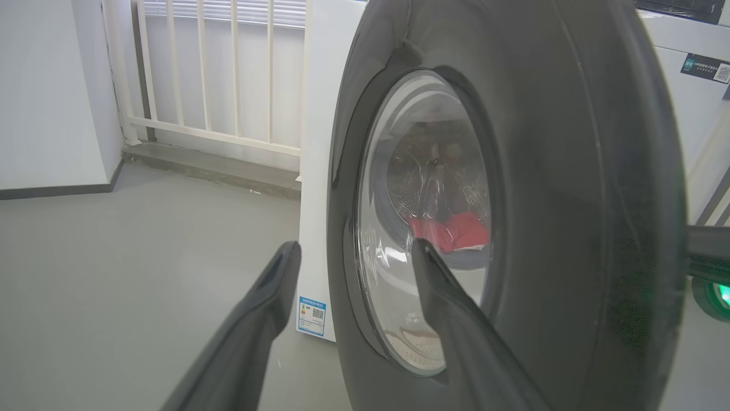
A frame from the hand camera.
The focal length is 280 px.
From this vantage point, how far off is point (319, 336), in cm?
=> 69.5 cm
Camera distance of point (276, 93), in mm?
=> 1397 mm
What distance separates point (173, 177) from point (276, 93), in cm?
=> 79.2 cm
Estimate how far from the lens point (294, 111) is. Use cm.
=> 141.9 cm
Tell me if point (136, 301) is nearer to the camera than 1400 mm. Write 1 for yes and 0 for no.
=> 1
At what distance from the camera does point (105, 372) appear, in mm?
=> 563 mm
